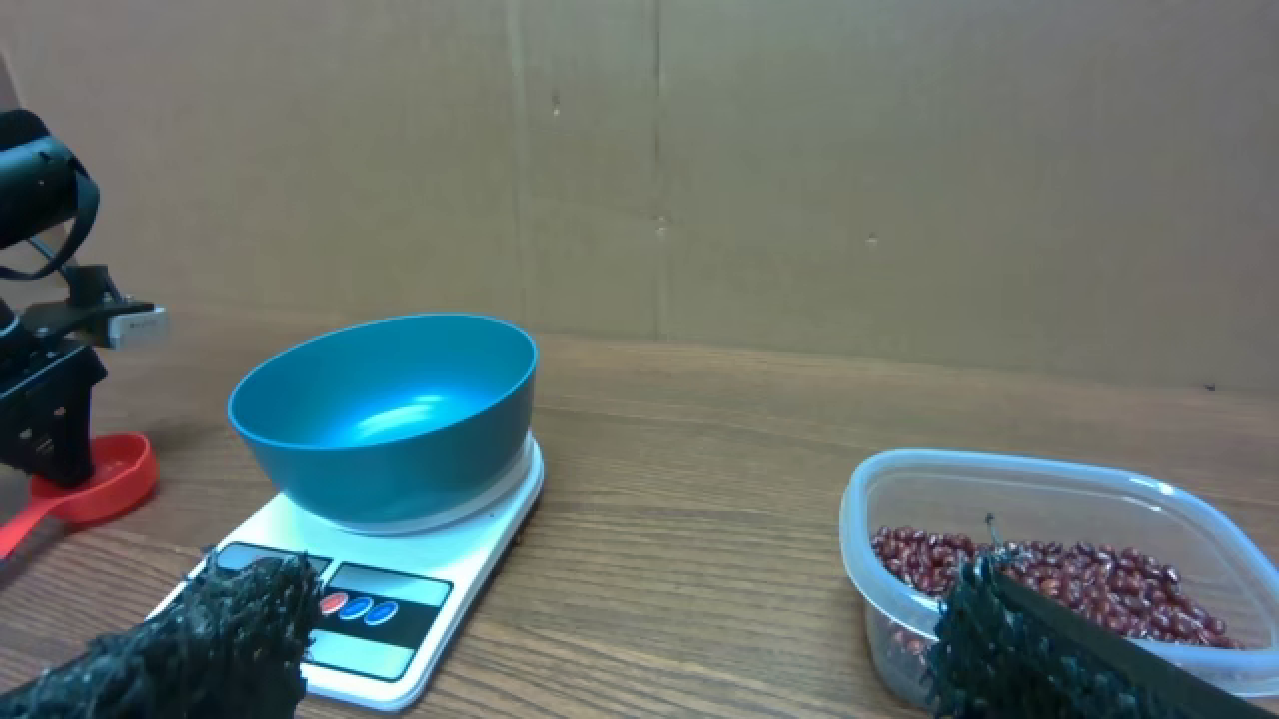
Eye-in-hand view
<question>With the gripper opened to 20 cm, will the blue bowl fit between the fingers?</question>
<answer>Yes</answer>
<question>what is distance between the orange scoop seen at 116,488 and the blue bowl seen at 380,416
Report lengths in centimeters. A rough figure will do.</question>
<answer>17 cm</answer>
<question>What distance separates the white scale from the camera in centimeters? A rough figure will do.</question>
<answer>33 cm</answer>
